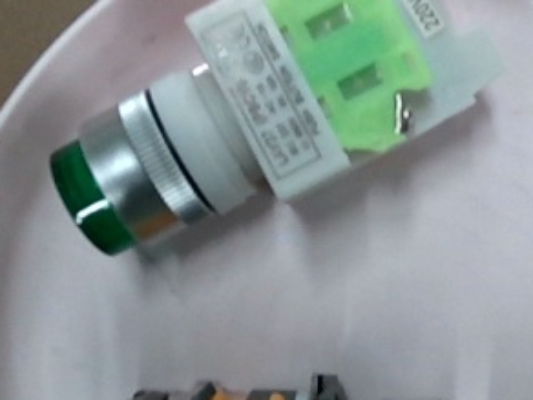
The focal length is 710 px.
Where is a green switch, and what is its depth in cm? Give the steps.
Position in the image: (280, 103)
Opposite edges: (61, 195), (440, 5)
Size in pixels = √((440 - 61)² + (195 - 5)²) = 424 px
True size ≈ 7.7 cm
Distance from the camera = focal length · true size / size in pixels = 710 · 7.7 / 424 = 12.9 cm
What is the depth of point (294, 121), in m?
0.123
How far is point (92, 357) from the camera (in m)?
0.147
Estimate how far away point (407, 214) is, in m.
0.150
